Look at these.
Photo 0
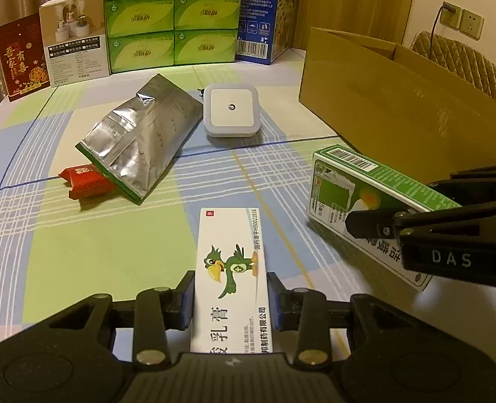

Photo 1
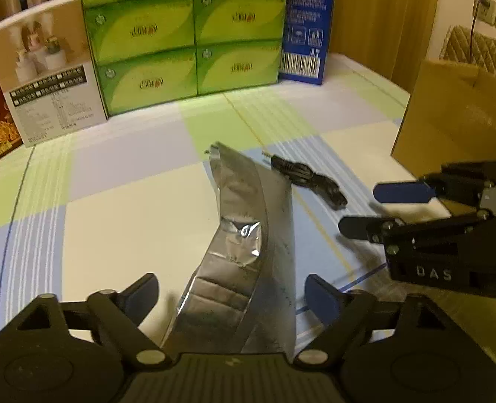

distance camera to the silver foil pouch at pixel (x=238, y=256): 0.14 m
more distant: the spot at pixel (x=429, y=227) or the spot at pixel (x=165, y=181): the spot at pixel (x=165, y=181)
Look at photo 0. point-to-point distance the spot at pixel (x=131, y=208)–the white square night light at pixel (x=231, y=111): 0.16 m
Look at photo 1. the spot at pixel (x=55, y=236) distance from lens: 0.20 m
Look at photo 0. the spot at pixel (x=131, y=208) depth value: 0.23 m
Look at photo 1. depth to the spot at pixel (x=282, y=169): 0.26 m
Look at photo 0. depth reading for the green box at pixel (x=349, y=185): 0.18 m
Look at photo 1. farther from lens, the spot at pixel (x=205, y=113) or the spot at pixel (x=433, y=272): the spot at pixel (x=205, y=113)
